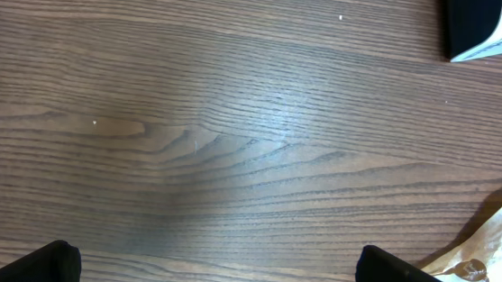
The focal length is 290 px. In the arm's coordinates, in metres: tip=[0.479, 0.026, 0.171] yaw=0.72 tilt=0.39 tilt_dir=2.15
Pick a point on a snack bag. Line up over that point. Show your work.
Snack bag: at (476, 253)
Where the gripper would land: (203, 178)
Error right in the picture ≈ 0.246 m
Error up in the picture ≈ -0.064 m
Picture right, in the arm's axes = (cos(yaw), sin(yaw)) = (cos(0.72), sin(0.72)) = (0.752, 0.659)
Picture up, in the arm's axes = (-sin(yaw), cos(yaw)) = (-0.659, 0.752)
Move = error right · picture right + error up · picture up = 0.246 · (0.752, 0.659) + (-0.064) · (-0.659, 0.752) = (0.227, 0.114) m
Goal = tip + move = (0.479, 0.026) + (0.227, 0.114) = (0.706, 0.140) m
Distance to move = √(0.227² + 0.114²) = 0.254 m
Lined up before moving (within 0.02 m)? 0.254 ≥ 0.02, so no
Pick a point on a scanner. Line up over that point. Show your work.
Scanner: at (474, 24)
Where the gripper would land: (203, 178)
Error right in the picture ≈ 0.215 m
Error up in the picture ≈ 0.131 m
Picture right, in the arm's axes = (cos(yaw), sin(yaw)) = (cos(0.72), sin(0.72)) = (0.752, 0.659)
Picture up, in the arm's axes = (-sin(yaw), cos(yaw)) = (-0.659, 0.752)
Move = error right · picture right + error up · picture up = 0.215 · (0.752, 0.659) + 0.131 · (-0.659, 0.752) = (0.075, 0.240) m
Goal = tip + move = (0.479, 0.026) + (0.075, 0.240) = (0.554, 0.266) m
Distance to move = √(0.075² + 0.240²) = 0.251 m
Lined up before moving (within 0.02 m)? 0.251 ≥ 0.02, so no
